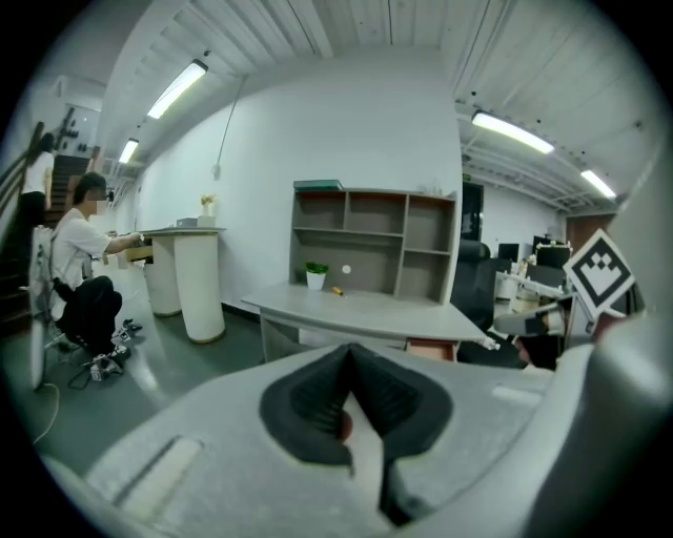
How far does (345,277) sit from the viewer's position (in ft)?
3.23

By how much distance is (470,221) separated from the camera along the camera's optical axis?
2837 mm

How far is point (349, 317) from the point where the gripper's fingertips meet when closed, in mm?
504

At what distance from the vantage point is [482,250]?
1021mm

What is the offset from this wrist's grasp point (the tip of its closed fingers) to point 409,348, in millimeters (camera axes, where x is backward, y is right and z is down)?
(-426, 246, 254)

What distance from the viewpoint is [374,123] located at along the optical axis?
2.645 ft

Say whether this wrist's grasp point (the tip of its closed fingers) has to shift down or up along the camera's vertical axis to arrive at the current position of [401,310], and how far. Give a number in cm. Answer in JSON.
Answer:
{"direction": "down", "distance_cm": 14.5}

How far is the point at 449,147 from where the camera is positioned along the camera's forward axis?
73.0cm

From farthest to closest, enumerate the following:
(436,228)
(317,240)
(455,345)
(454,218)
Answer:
1. (317,240)
2. (436,228)
3. (454,218)
4. (455,345)

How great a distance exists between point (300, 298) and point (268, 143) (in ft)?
3.98

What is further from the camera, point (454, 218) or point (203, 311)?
point (203, 311)

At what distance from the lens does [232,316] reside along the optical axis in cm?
125.5

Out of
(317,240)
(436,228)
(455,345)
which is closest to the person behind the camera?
(455,345)

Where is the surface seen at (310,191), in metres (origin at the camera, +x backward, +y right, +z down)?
(-0.852, -0.180, -0.434)

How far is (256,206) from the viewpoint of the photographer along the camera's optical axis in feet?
3.54

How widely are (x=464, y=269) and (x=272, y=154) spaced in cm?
171.1

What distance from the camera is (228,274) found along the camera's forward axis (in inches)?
48.51

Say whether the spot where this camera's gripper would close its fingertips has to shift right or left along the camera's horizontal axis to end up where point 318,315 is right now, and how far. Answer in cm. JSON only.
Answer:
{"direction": "left", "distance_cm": 10.0}

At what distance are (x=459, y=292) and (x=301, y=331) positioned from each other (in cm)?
122.9

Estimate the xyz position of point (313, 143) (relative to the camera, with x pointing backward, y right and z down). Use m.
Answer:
(-0.915, -0.193, -0.848)

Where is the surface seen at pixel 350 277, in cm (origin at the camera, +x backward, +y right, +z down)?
(-97.8, 5.3, 6.7)

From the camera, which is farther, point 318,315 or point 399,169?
point 399,169

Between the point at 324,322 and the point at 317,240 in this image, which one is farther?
the point at 317,240

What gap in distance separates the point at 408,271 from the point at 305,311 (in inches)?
24.64

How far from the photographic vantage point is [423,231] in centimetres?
84.3

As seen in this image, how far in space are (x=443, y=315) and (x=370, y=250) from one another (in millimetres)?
523

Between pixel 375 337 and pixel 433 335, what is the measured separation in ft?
0.69
